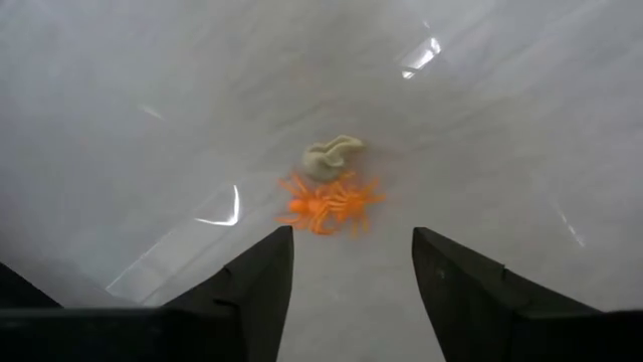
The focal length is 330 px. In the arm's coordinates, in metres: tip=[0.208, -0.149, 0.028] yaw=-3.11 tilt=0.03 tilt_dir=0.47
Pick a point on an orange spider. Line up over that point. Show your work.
Orange spider: pixel (327, 204)
Where the gripper would land: (349, 196)
Offset right in the image ~ -0.010 m
Offset up in the image ~ -0.004 m
Image right, in the arm's axes = (cos(yaw), sin(yaw)) = (cos(-3.11), sin(-3.11)) = (-1.000, -0.032)
Image up, in the arm's axes = (-sin(yaw), cos(yaw)) = (0.032, -1.000)
Move = offset right * image right + offset up * image up = -0.010 * (-1.000, -0.032) + (-0.004) * (0.032, -1.000) = (0.010, 0.004) m
New position = tip + move = (0.208, -0.149) + (0.010, 0.004) = (0.218, -0.145) m
Distance to move = sqrt(0.010**2 + 0.004**2) = 0.011 m
Lined up before moving (within 0.02 m)? 0.011 < 0.02, so yes
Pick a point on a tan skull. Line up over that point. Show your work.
Tan skull: pixel (330, 159)
Where the gripper would land: (349, 196)
Offset right in the image ~ -0.008 m
Offset up in the image ~ 0.017 m
Image right, in the arm's axes = (cos(yaw), sin(yaw)) = (cos(-3.11), sin(-3.11)) = (-1.000, -0.032)
Image up, in the arm's axes = (-sin(yaw), cos(yaw)) = (0.032, -1.000)
Move = offset right * image right + offset up * image up = -0.008 * (-1.000, -0.032) + 0.017 * (0.032, -1.000) = (0.009, -0.017) m
New position = tip + move = (0.208, -0.149) + (0.009, -0.017) = (0.217, -0.166) m
Distance to move = sqrt(0.009**2 + (-0.017)**2) = 0.019 m
Lined up before moving (within 0.02 m)? 0.019 < 0.02, so yes
